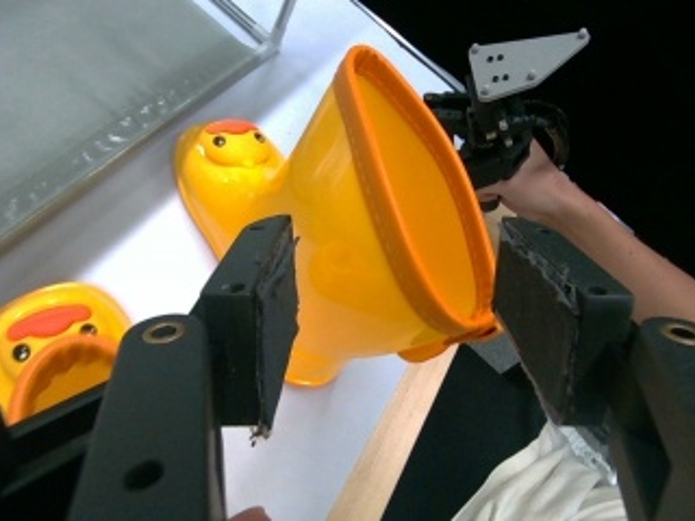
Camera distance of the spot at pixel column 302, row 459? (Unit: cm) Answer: 31.8 centimetres.
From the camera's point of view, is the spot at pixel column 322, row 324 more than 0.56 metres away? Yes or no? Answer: No.
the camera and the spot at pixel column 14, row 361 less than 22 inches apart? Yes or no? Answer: Yes.
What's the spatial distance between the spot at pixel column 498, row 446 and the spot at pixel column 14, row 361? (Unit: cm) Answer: 37.7 centimetres.
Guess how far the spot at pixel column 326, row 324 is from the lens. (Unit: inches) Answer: 9.7 inches.
